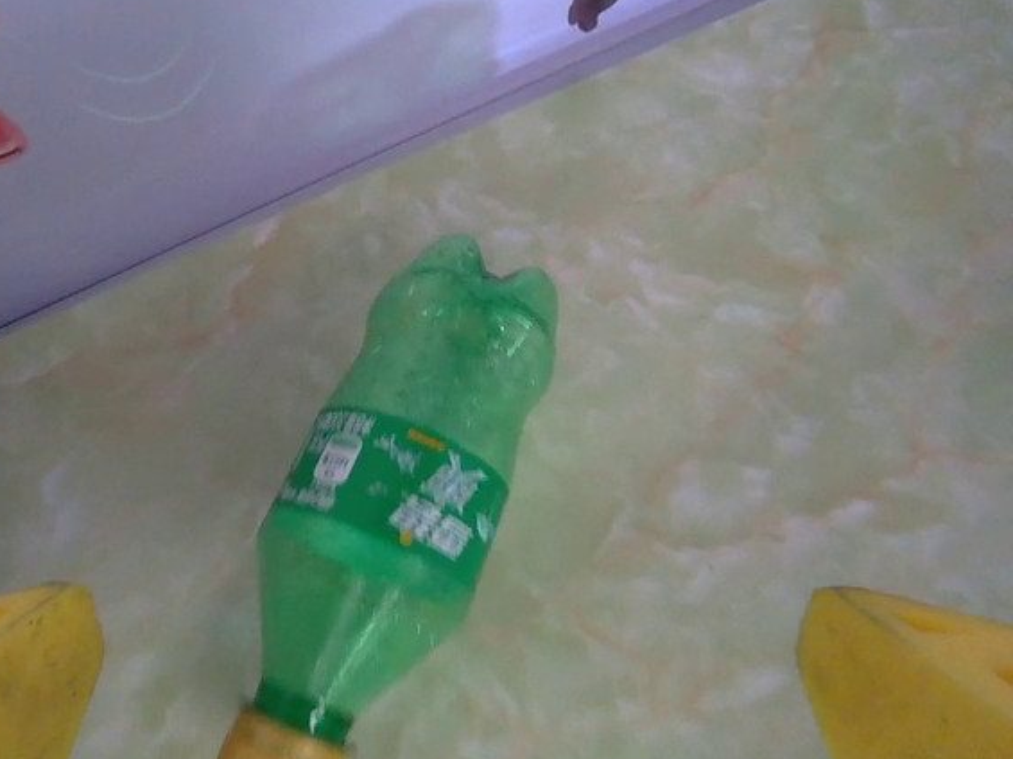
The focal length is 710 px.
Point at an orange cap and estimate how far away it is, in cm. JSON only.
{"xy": [275, 758], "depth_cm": 16.2}
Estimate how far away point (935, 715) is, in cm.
6.9
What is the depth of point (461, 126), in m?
0.319
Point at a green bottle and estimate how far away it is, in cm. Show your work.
Location: (398, 501)
Opposite edges: (284, 486), (481, 568)
Size in the image = √((481 − 284)² + (568 − 486)²) = 213 px
Physical size ≈ 5.6 cm
Depth = focal length × physical size / size in the image = 710 × 5.6 / 213 = 18.7 cm
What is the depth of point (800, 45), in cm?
35.3
